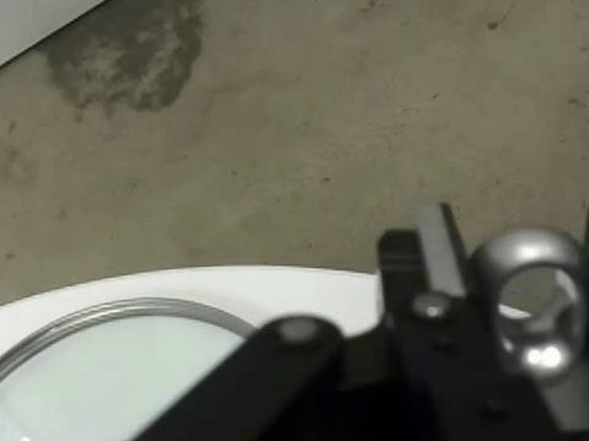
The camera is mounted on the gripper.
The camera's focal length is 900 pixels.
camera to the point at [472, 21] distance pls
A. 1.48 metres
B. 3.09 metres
A. 1.48 metres
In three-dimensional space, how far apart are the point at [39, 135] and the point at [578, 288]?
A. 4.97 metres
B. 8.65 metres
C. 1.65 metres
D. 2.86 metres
C. 1.65 metres
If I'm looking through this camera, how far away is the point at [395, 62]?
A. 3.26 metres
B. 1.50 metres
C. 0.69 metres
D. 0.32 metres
B. 1.50 metres
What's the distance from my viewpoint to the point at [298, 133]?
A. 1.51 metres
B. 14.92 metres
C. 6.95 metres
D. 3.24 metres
A. 1.51 metres
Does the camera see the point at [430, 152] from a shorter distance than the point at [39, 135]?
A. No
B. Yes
B. Yes
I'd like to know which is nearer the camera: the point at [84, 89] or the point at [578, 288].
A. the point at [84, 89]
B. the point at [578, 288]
B. the point at [578, 288]
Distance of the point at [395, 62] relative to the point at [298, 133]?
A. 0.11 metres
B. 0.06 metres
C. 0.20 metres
C. 0.20 metres
